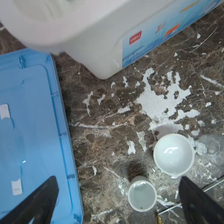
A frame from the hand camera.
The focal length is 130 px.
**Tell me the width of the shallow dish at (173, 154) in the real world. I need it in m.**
Around 0.067 m.

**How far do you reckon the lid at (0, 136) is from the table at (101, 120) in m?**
Around 0.203 m.

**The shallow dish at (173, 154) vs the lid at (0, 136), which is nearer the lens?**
The shallow dish.

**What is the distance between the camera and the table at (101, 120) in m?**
Around 0.240 m.

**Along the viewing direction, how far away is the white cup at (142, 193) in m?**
Around 0.208 m.

